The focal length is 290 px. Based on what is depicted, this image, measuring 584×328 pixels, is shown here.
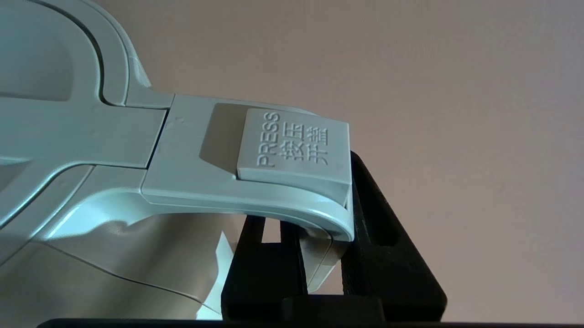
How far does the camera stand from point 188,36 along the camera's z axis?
0.251 m

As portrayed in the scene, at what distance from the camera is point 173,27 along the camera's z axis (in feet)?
0.810

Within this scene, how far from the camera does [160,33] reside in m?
0.253

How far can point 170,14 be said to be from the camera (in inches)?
9.44

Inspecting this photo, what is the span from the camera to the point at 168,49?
0.263m

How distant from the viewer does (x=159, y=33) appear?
253 millimetres
